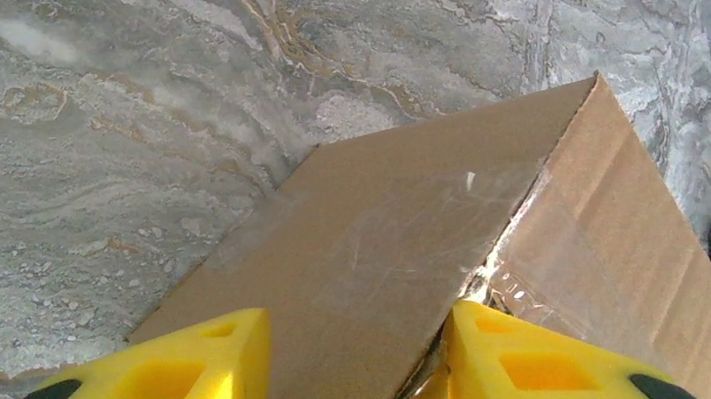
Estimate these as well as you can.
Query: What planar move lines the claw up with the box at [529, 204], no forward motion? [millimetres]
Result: Right by 40 millimeters / up by 18 millimeters.
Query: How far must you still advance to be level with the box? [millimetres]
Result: 19 millimeters.
